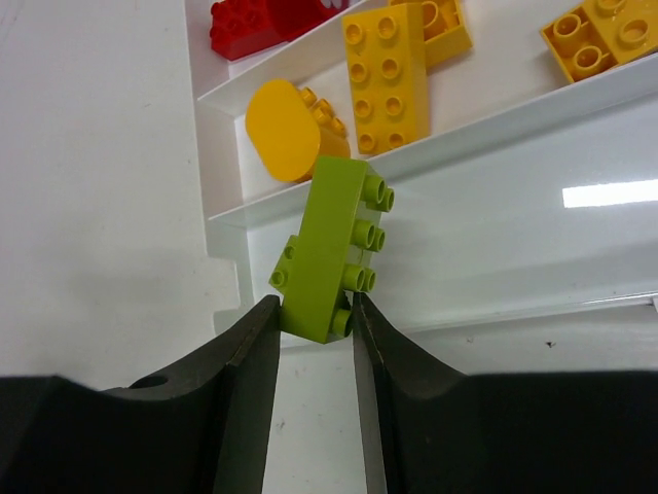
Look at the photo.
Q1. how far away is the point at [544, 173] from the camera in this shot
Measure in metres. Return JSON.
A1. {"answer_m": 0.177}

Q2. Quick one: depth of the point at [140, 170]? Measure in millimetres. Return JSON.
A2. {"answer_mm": 340}

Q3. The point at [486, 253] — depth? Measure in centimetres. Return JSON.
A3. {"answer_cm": 18.8}

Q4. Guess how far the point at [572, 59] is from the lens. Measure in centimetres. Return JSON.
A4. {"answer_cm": 16.0}

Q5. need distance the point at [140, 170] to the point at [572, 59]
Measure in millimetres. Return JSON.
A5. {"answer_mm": 314}

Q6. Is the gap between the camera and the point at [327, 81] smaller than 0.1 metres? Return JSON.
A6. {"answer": false}

